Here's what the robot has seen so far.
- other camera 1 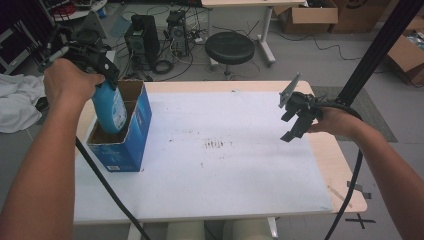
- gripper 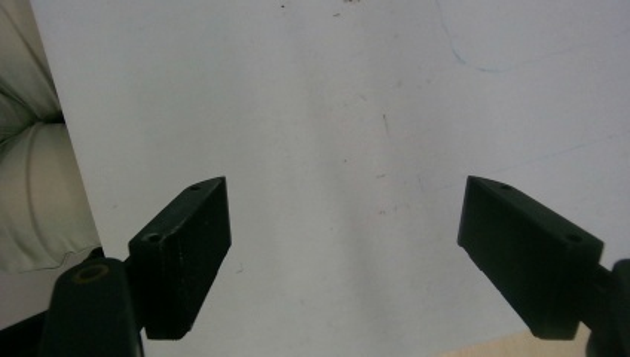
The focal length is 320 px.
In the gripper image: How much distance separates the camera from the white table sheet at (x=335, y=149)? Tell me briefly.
The depth is 24.3 cm.
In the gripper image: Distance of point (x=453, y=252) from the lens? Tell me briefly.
Point (x=453, y=252) sits about 24.3 cm away.
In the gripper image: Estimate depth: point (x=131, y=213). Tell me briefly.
Roughly 24.6 cm from the viewpoint.
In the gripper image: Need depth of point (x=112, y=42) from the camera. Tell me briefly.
Its depth is about 24.5 cm.
